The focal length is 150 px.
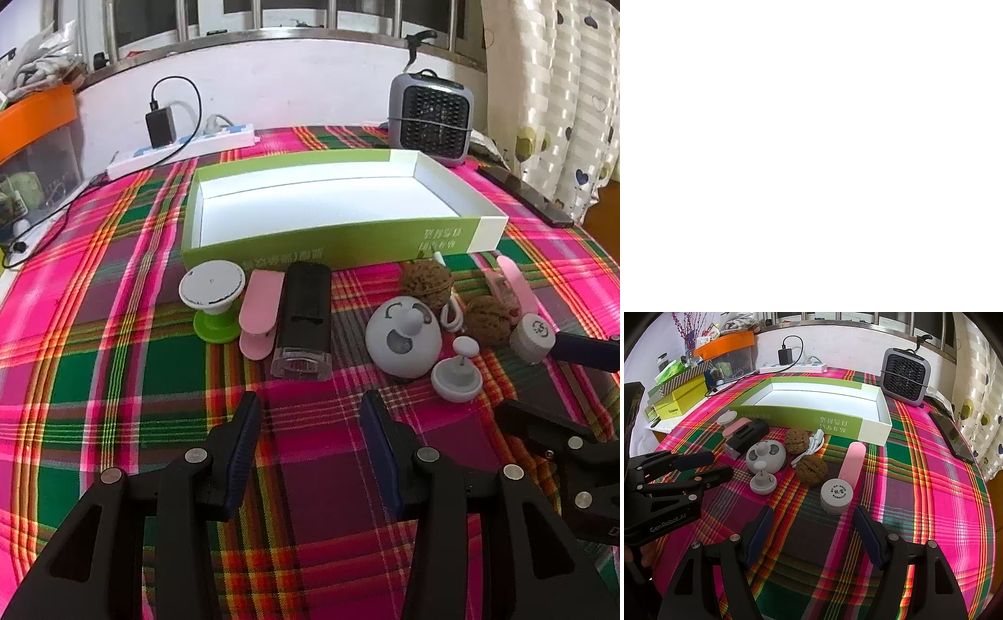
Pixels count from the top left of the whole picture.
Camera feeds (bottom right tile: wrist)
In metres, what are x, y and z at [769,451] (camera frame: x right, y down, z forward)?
(-0.044, -0.020, 0.147)

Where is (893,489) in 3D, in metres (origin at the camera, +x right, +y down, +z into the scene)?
(0.086, 0.020, 0.136)

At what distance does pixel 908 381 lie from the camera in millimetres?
229

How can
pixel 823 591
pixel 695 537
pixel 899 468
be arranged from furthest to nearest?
pixel 899 468, pixel 695 537, pixel 823 591

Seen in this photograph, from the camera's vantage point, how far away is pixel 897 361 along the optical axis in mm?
213

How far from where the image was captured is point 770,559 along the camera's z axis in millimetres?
99

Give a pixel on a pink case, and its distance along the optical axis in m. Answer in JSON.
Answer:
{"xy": [852, 463], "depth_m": 0.130}

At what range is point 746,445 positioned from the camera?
0.17m

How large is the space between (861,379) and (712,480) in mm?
475

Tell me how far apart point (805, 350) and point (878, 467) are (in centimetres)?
57.8

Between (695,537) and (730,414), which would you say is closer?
(695,537)

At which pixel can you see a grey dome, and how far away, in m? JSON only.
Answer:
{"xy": [766, 455], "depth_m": 0.145}

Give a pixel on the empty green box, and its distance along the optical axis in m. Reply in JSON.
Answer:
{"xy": [804, 416], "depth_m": 0.175}

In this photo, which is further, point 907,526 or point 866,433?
point 866,433

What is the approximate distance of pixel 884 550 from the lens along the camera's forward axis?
0.06m

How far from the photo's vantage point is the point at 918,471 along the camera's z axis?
0.491ft

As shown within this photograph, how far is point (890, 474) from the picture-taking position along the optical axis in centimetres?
14.9

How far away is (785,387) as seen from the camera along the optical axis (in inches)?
11.36

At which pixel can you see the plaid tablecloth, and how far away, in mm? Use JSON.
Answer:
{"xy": [932, 477], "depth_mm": 142}

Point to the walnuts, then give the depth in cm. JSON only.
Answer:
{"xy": [811, 469], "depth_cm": 12.9}

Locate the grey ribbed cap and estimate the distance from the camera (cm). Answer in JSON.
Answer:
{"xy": [836, 495], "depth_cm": 11.5}

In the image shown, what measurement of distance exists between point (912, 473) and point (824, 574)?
14.8 centimetres

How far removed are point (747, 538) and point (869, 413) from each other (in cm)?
24.9
